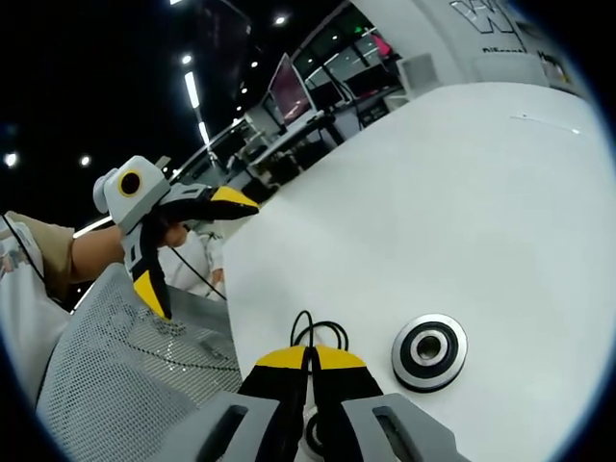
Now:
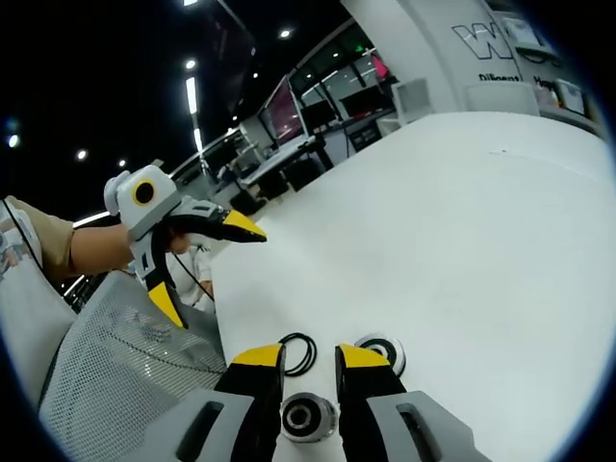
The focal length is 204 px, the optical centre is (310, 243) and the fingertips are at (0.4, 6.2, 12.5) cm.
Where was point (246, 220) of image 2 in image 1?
[236, 193]
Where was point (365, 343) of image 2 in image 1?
[414, 328]
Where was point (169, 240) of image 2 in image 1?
[163, 232]
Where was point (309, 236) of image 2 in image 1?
[324, 210]
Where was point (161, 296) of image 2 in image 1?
[144, 286]
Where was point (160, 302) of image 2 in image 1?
[143, 292]
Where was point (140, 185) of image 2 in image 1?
[125, 176]
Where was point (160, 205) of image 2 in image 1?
[148, 195]
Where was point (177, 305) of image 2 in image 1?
[166, 295]
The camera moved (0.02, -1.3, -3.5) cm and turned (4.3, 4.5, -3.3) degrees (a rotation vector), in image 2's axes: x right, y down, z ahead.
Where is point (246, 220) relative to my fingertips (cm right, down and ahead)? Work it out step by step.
Same point in image 1: (236, 193)
Lens distortion: too large to triangulate
Estimated depth ≈ 19.2 cm
Right of the camera ≈ -6.2 cm
Down from the camera ≈ -2.3 cm
From the fingertips = (right, down, depth) − fingertips = (-6.2, -2.3, 19.2) − (0.4, 6.2, 12.5) = (-6.6, -8.5, 6.7) cm
Between the fingers? no
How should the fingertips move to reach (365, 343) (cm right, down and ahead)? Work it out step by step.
Same point in image 1: (414, 328)
Lens distortion: too large to triangulate
Estimated depth ≈ 13.3 cm
Right of the camera ≈ 4.0 cm
Down from the camera ≈ 7.3 cm
From the fingertips = (right, down, depth) − fingertips = (4.0, 7.3, 13.3) − (0.4, 6.2, 12.5) = (3.6, 1.1, 0.8) cm
Between the fingers? maybe
